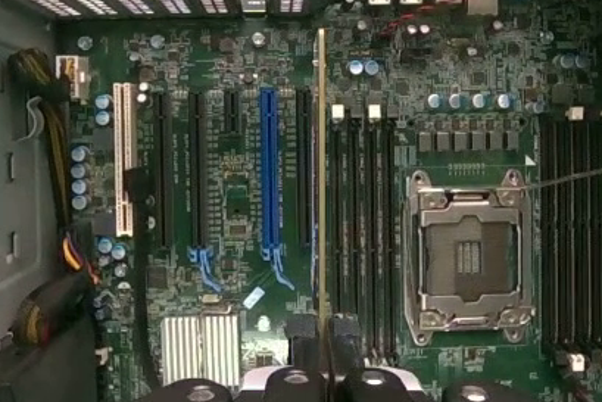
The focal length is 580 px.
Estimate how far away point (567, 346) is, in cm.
33.3
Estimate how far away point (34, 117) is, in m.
0.287
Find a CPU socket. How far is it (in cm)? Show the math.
Pixel: (465, 234)
Edges: (465, 189), (470, 329)
Apparent size = √((470 - 465)² + (329 - 189)²) = 140 px
Physical size ≈ 8.2 cm
Distance = focal length · physical size / apparent size = 580 · 8.2 / 140 = 34.0 cm
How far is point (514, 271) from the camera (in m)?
0.341
